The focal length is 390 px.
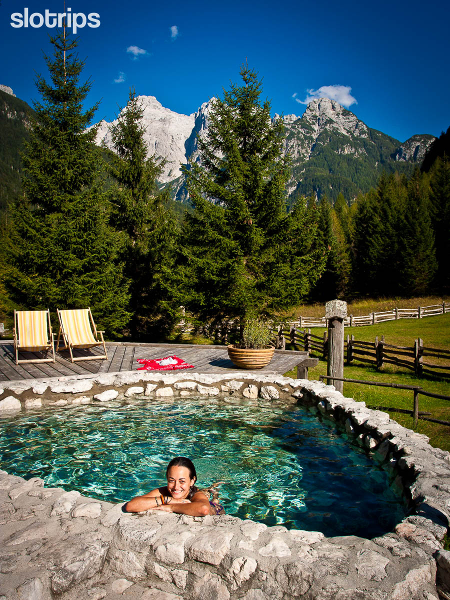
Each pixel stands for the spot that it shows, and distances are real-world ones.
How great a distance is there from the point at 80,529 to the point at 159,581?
629 millimetres

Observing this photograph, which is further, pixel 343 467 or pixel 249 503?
pixel 343 467

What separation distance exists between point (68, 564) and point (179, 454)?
2.52 metres

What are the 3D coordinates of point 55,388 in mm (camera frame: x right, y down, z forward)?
(-2796, 1454, 6355)

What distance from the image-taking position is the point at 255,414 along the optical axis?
19.9ft

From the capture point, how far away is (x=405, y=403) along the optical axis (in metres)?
8.34

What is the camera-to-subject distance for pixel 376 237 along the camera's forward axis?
38125 mm

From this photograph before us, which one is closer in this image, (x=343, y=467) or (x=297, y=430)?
(x=343, y=467)

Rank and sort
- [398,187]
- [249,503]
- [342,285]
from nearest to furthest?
[249,503]
[342,285]
[398,187]

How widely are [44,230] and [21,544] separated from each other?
11.4 meters

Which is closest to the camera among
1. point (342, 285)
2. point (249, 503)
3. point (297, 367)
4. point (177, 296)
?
point (249, 503)

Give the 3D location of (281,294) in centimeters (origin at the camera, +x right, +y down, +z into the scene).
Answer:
(177, -16, 1202)

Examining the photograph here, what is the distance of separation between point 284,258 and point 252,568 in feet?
35.8

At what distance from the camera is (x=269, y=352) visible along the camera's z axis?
24.8 feet

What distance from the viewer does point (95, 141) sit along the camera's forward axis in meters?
13.8

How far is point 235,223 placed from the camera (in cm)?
1250

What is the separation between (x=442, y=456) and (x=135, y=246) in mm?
13691

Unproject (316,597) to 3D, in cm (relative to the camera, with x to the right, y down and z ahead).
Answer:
(48, 157, 203)

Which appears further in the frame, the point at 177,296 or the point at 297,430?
the point at 177,296

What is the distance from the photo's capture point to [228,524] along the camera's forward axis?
254 centimetres

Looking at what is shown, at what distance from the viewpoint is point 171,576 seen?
7.67ft

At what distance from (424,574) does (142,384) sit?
539 centimetres

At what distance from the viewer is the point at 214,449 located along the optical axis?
15.8 ft
